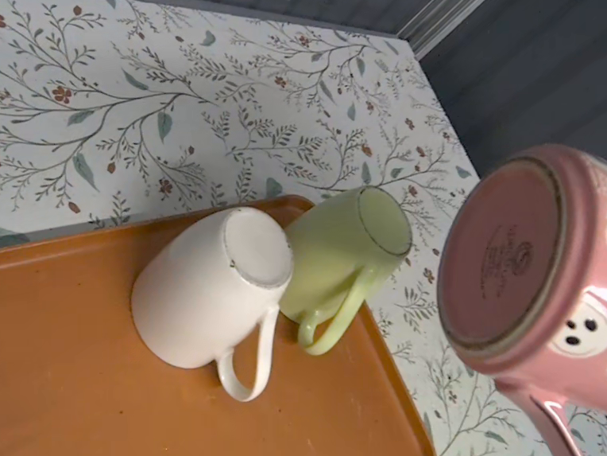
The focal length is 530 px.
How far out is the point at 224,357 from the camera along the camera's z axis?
0.364m

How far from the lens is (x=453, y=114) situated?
855 mm

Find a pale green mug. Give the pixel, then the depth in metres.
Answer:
(346, 251), 0.399 metres

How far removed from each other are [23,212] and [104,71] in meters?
0.155

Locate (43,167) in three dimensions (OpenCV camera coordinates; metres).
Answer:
(-0.191, -0.042, 0.366)

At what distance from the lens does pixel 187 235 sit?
0.327m

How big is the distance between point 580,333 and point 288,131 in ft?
1.389

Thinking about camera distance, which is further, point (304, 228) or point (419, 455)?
point (419, 455)

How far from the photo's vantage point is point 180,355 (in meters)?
0.351

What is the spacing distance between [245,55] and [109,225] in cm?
27.3

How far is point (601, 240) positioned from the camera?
6.89 inches

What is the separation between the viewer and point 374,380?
48.3 cm

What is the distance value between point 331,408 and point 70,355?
21.7cm

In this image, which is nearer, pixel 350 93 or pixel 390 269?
pixel 390 269

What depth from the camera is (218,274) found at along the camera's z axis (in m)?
0.306

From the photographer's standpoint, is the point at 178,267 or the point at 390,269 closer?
the point at 178,267

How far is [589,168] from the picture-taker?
7.27 inches

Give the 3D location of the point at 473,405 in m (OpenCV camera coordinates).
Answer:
(0.163, 0.166, 0.565)
